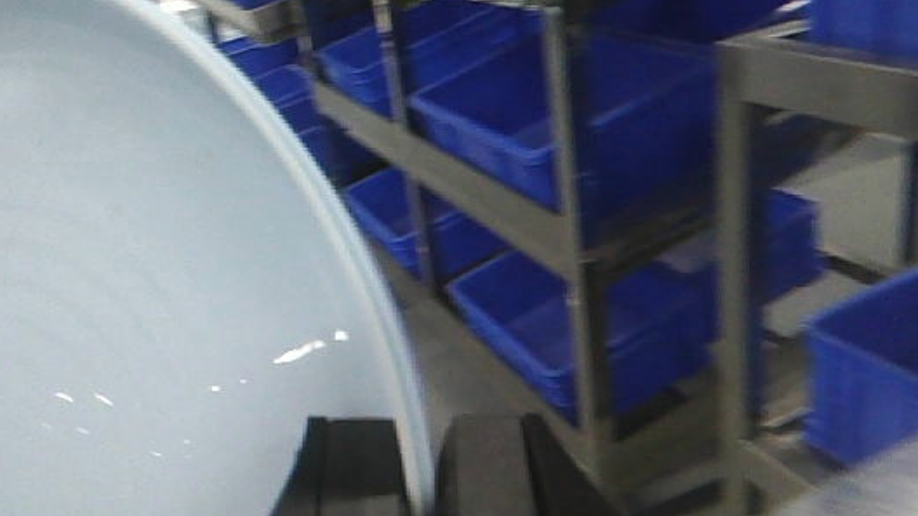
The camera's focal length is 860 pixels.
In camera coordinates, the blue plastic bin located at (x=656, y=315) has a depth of 145.3 centimeters.
